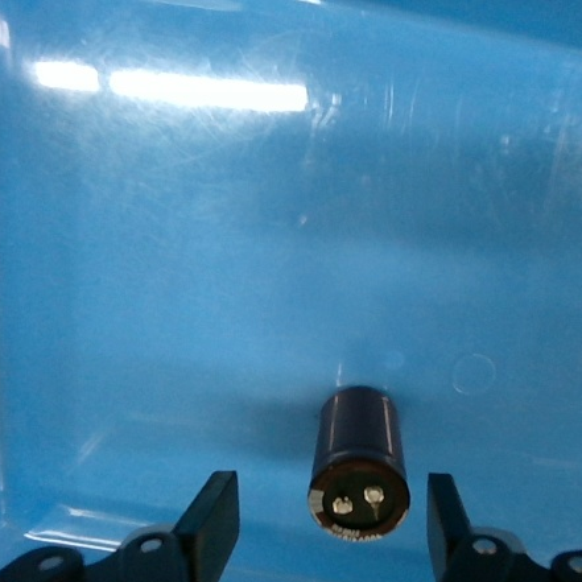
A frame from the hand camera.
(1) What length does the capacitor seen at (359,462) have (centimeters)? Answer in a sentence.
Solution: The longest measurement of the capacitor seen at (359,462) is around 5.3 cm.
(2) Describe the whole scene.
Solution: A dark cylindrical component, which looks like a capacitor, lies on a shiny, scratched blue surface that appears to be the inside of a bin. Two black gripper fingers reach in from the bottom of the view, one on each side of it. Bright light reflects off the blue plastic near the top left.
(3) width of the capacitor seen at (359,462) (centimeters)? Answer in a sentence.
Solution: The real width of the capacitor seen at (359,462) is roughly 2.8 cm.
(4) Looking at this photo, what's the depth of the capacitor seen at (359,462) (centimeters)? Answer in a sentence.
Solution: The capacitor seen at (359,462) sits 14.7 cm from the camera.
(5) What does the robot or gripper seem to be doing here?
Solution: Picking an item from a bin
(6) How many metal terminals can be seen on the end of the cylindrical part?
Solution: Two
